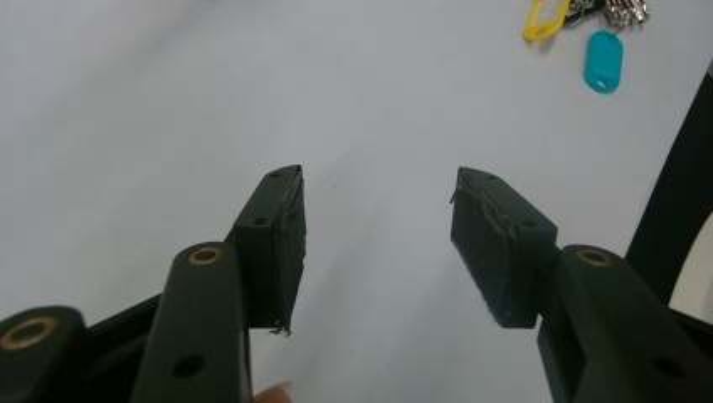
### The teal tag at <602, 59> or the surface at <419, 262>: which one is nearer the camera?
the surface at <419, 262>

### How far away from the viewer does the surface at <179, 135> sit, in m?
roughly 0.180 meters

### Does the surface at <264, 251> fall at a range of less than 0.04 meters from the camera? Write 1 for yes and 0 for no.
0

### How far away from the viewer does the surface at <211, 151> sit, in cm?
roughly 17.9 centimeters

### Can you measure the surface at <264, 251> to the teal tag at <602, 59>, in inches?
roughly 9.7 inches

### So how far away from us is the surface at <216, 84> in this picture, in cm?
roughly 19.2 centimeters

